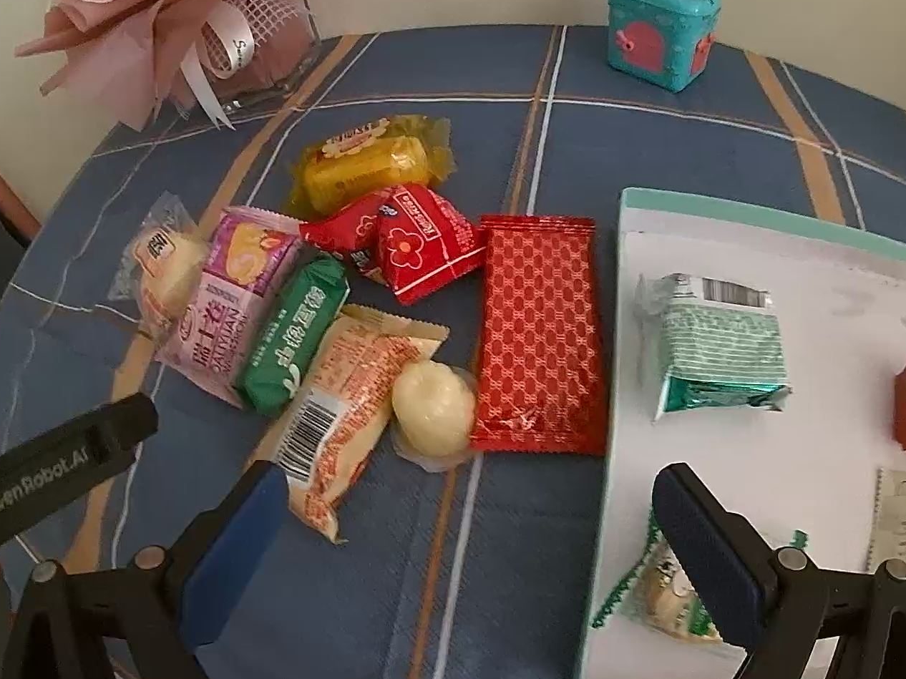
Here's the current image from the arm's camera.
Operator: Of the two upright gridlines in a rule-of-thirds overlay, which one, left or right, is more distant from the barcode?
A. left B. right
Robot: B. right
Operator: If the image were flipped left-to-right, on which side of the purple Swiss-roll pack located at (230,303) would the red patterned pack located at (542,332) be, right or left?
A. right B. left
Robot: B. left
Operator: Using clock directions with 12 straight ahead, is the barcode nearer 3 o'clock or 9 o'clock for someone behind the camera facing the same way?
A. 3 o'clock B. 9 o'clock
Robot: B. 9 o'clock
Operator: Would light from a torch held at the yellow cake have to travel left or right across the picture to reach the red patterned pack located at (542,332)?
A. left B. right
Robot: B. right
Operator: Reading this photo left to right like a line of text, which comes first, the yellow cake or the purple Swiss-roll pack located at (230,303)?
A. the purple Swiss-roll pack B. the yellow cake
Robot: A. the purple Swiss-roll pack
